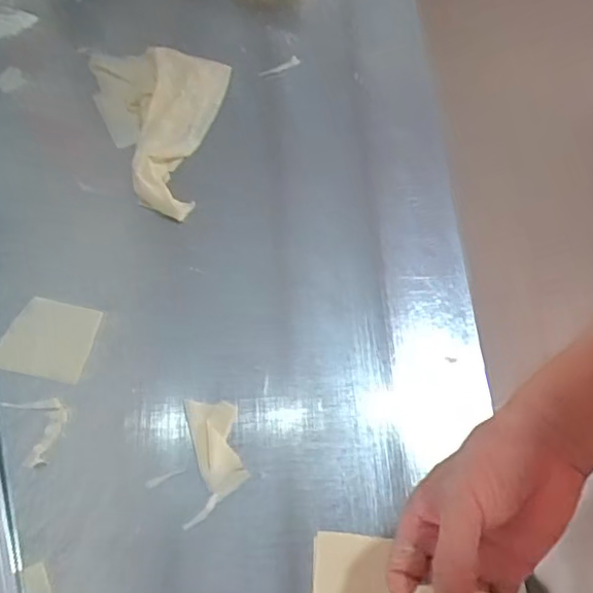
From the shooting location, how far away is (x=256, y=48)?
75.7 centimetres

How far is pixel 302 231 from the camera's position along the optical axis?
0.66m

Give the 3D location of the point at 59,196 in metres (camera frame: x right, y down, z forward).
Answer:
(-0.254, -0.107, 0.681)

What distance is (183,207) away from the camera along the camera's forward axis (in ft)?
2.18

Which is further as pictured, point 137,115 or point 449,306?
point 137,115

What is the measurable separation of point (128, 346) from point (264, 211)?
7.71 inches

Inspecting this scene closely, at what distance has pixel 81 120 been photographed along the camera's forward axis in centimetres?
72.7

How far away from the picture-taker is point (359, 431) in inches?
22.80

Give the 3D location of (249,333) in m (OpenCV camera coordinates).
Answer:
(-0.045, 0.035, 0.616)

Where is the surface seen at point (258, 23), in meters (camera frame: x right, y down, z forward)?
(-0.046, -0.332, 0.774)

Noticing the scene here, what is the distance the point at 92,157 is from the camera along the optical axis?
2.291 ft

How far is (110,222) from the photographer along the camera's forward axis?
0.67 m

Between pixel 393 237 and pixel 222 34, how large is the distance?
0.34 meters

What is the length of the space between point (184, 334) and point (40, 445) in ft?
0.53

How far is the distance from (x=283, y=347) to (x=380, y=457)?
135 mm

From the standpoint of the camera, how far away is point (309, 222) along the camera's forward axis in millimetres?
662

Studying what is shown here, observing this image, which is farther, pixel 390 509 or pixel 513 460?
pixel 390 509

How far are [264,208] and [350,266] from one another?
0.367 ft

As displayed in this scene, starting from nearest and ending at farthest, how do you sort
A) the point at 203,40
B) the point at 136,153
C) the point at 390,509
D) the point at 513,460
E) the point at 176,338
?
the point at 513,460, the point at 390,509, the point at 176,338, the point at 136,153, the point at 203,40

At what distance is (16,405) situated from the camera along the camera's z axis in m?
0.58

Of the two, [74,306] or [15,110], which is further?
[15,110]

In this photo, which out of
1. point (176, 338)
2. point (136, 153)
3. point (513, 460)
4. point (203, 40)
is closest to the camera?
point (513, 460)

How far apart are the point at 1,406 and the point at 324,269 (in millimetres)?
331
